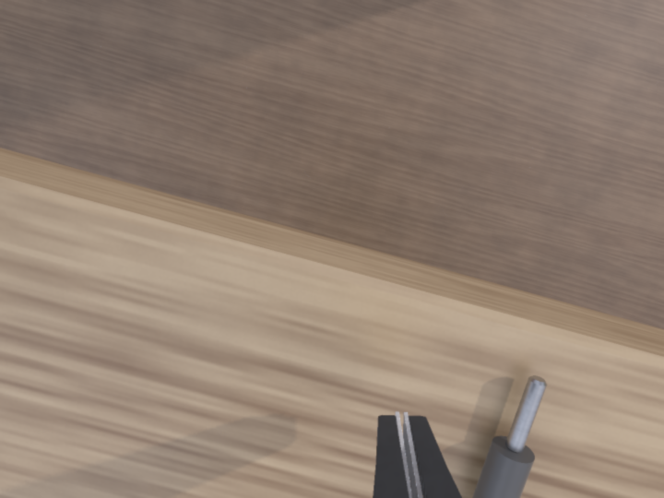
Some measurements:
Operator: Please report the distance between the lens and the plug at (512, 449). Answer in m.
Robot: The depth is 0.120 metres.
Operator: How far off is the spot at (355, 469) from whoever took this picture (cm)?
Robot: Approximately 13.0 centimetres.
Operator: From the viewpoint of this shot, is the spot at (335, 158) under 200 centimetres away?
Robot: yes
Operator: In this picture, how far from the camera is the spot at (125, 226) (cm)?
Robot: Roughly 11.7 centimetres.
